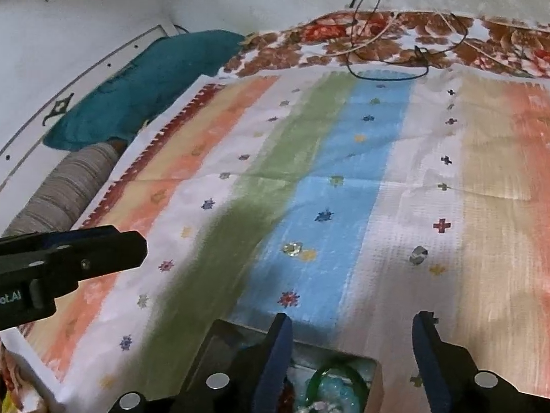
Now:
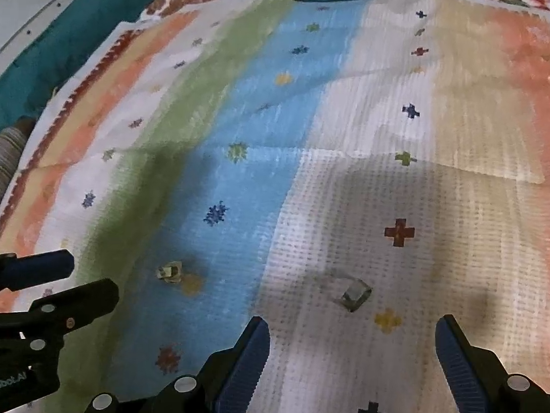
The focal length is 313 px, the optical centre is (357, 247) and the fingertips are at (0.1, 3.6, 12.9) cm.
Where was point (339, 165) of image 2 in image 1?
[404, 190]
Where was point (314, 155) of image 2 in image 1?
[388, 185]
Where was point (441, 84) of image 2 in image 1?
[466, 143]
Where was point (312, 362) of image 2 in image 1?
[393, 293]
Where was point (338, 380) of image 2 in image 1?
[409, 302]
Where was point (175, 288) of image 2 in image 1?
[295, 257]
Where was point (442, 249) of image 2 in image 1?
[467, 233]
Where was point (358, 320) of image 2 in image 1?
[420, 270]
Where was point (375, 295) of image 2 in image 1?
[429, 257]
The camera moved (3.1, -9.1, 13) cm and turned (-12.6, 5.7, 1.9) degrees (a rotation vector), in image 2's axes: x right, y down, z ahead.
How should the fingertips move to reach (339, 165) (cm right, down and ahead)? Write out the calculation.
Same point in image 1: (404, 190)
Lens distortion: small
With the camera's turn undone = (404, 190) rotated by (12.6, -5.7, -1.9) degrees = (371, 114)
Parallax in y = 114 - 165 = -51 px
Pixels from centre = 114 - 247 = -133 px
Depth = (focal length * move down - pixels from centre * move ahead) / parallax = (313 * (-9.1) - (-133) * 13) / (-51) = (-2848.3 - (-1729)) / (-51) = -1119.3 / (-51) = 21.9 cm
Right of the camera = (x - centre x) * depth / focal length = (339 - 357) * 21.9 / 313 = -1.3 cm
Down from the camera = (y - centre y) * depth / focal length = (165 - 247) * 21.9 / 313 = -5.7 cm
Offset = (right, down, depth) - fingertips = (-1.3, -5.7, 21.9) - (0.1, 3.6, 12.9) = (-1.4, -9.3, 9.0) cm
Would closing now pinch that exact spot? no
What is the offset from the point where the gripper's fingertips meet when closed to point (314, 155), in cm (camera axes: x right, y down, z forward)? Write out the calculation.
Same point in image 1: (388, 185)
Lens distortion: small
With the camera's turn undone = (388, 185) rotated by (12.6, -5.7, -1.9) degrees = (354, 109)
Parallax in y = 109 - 155 = -46 px
Pixels from centre = 109 - 247 = -138 px
Depth = (focal length * move down - pixels from centre * move ahead) / parallax = (313 * (-9.1) - (-138) * 13) / (-46) = (-2848.3 - (-1794)) / (-46) = -1054.3 / (-46) = 22.9 cm
Right of the camera ≈ -3.3 cm
Down from the camera ≈ -7.0 cm
Offset = (right, down, depth) - fingertips = (-3.3, -7.0, 22.9) - (0.1, 3.6, 12.9) = (-3.4, -10.6, 10.0) cm
Would closing now pinch that exact spot? no
